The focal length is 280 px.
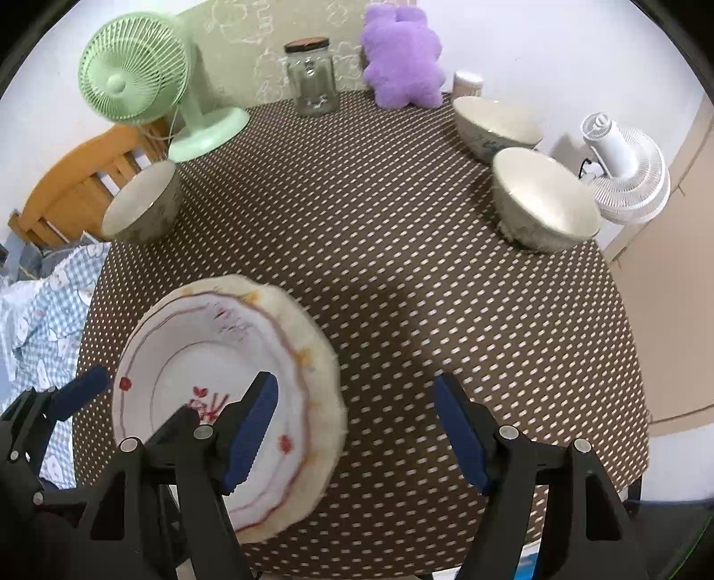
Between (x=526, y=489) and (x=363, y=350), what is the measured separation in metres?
0.174

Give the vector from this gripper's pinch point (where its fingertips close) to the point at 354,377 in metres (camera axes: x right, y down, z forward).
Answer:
(-0.002, 0.020, 0.081)

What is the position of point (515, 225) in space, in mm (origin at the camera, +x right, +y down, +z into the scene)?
(145, -72, 211)

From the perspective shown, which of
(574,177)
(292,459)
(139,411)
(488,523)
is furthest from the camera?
(574,177)

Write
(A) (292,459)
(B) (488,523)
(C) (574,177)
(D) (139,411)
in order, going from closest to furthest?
(B) (488,523) < (A) (292,459) < (D) (139,411) < (C) (574,177)

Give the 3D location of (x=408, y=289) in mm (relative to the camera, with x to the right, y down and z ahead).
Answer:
(47, -14, 238)

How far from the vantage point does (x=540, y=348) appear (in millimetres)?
207

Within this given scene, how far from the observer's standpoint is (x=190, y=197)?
32.1 centimetres

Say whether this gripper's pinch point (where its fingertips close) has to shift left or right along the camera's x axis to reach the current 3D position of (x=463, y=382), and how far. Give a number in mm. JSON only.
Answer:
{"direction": "right", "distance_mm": 85}

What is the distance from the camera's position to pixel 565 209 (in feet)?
0.727

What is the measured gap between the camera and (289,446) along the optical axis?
5.67 inches

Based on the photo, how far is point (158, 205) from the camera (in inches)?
8.98

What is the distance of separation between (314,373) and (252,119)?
0.491 metres

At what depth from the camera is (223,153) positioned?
1.187 feet

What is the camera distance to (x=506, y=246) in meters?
0.253

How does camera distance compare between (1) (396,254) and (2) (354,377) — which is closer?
(2) (354,377)

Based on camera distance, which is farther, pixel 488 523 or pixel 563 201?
pixel 563 201

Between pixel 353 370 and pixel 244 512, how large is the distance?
5.29 inches

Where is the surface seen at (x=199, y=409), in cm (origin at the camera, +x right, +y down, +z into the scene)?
(-12.0, 8.0, 17.6)

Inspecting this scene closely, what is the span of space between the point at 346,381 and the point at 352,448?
0.173ft

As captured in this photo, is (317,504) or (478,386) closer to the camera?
(317,504)

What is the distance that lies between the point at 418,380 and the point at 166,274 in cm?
29.5

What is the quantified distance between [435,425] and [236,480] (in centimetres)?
16.3

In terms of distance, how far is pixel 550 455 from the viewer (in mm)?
62

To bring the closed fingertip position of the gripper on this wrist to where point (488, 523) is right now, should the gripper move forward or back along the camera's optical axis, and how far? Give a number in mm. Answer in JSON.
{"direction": "back", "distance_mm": 87}

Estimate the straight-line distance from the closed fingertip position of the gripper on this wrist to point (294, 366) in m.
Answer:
0.050

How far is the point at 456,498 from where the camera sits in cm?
16.3
